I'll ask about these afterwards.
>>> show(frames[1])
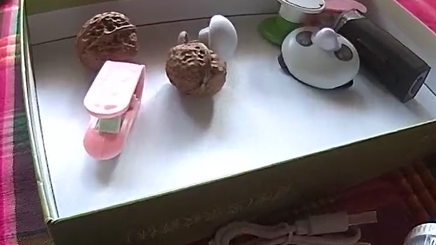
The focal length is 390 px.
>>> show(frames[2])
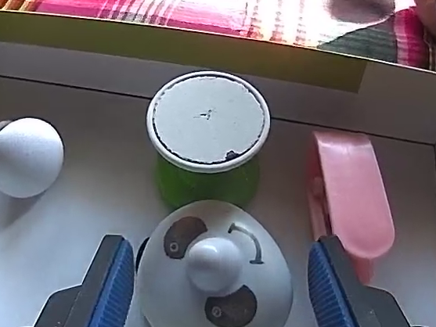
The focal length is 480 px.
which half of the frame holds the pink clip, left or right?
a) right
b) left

a)

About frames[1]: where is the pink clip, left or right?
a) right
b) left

b)

